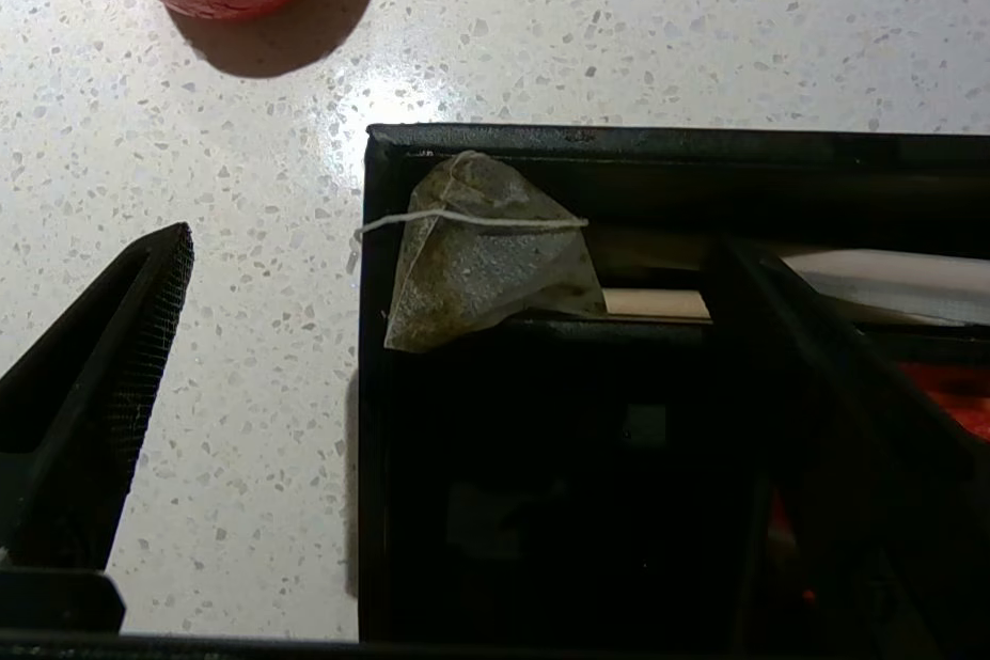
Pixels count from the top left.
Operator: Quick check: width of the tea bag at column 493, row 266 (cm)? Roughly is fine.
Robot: 4 cm
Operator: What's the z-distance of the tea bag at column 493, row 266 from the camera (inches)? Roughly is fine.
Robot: 5 in
